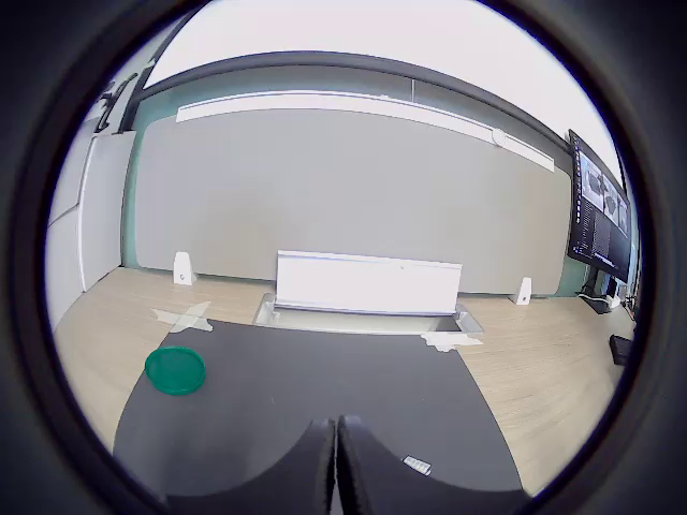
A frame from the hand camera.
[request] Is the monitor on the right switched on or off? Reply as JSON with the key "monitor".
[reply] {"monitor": "on"}
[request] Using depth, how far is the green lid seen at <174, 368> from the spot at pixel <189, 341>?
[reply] around 64mm
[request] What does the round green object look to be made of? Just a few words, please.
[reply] Green plastic
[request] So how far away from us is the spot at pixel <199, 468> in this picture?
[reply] around 143mm
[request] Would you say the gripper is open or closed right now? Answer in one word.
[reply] Closed
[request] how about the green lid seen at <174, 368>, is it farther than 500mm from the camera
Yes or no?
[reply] no
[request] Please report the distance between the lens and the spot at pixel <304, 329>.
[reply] around 399mm
